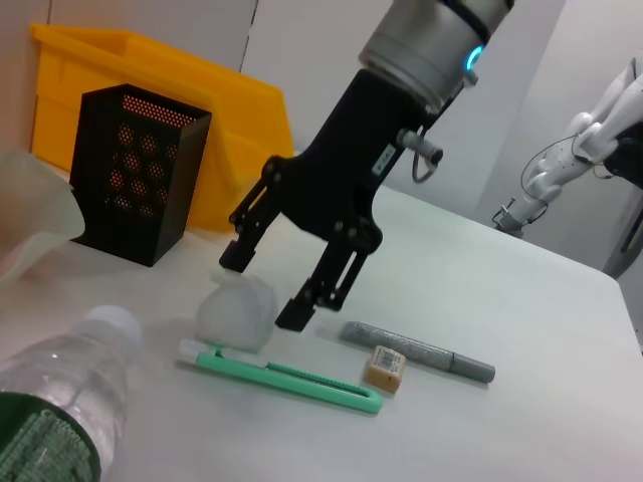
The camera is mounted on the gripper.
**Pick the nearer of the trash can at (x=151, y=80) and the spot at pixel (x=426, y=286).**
The trash can at (x=151, y=80)

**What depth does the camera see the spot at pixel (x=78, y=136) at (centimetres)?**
42.3 cm

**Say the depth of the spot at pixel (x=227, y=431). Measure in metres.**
0.323 m

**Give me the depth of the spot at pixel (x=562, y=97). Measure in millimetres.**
2385 mm

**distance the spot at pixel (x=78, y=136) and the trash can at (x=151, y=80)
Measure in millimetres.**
100 mm

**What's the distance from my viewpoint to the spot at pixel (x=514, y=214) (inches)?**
84.4 in

